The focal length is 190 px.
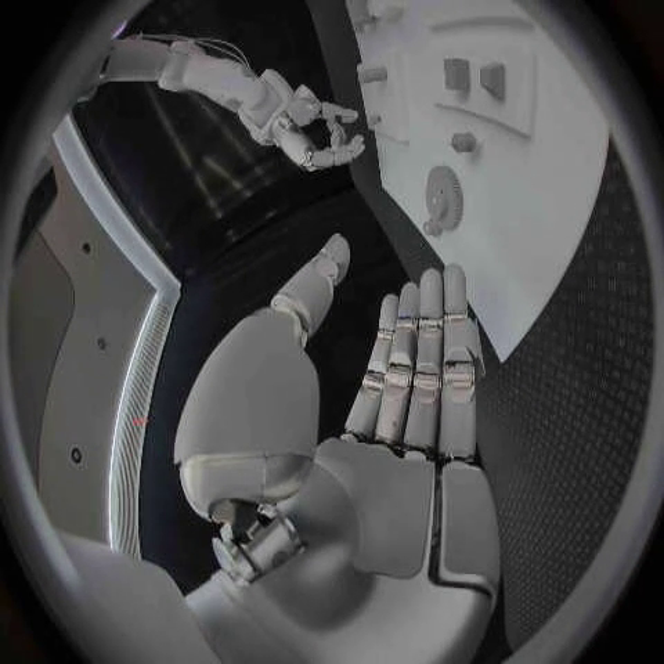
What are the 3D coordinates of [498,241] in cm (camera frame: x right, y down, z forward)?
(14.6, -6.5, 12.3)

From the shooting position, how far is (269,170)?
1097 mm

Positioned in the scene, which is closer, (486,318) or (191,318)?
(486,318)

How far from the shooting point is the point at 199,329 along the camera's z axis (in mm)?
1032

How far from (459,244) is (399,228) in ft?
0.585

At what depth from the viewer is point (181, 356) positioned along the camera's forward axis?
96.5cm

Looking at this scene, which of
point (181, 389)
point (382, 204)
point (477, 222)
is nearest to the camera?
point (477, 222)

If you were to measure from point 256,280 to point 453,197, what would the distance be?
1.066 metres

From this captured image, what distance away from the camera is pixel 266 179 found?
1.126 metres

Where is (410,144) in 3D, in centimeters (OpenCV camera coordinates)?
(9.9, -19.8, 19.0)

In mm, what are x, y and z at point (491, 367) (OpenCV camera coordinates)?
(191, 34, 181)

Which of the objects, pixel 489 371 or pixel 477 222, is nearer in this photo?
pixel 477 222

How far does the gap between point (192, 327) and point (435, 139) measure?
1.431 meters

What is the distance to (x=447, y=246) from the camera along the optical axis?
0.210 meters

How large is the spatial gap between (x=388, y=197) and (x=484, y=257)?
0.242 metres

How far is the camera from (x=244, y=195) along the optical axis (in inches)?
45.60

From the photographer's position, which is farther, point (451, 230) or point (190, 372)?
point (190, 372)

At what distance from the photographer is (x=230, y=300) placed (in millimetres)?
1070

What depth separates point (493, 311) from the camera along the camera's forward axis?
0.159m

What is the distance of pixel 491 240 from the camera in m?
0.131

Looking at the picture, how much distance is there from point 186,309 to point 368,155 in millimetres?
1575

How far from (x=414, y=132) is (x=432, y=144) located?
0.116 ft

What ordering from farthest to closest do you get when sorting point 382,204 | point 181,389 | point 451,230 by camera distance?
point 181,389, point 382,204, point 451,230
